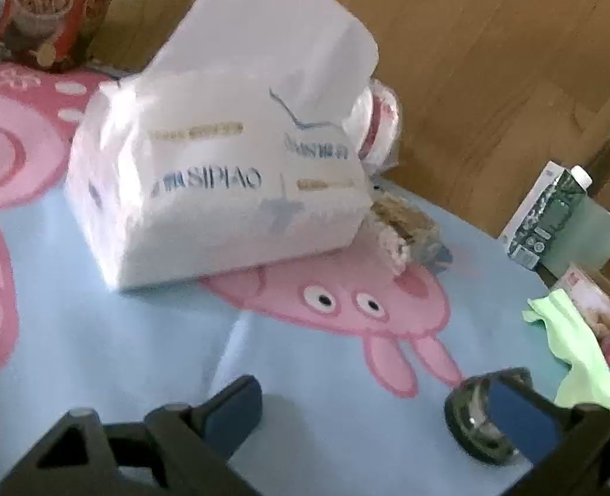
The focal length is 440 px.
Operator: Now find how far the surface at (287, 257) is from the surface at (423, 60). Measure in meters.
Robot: Approximately 0.322 m
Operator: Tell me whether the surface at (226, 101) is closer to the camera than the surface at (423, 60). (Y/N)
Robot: Y
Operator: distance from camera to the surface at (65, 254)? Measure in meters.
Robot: Approximately 0.175 m
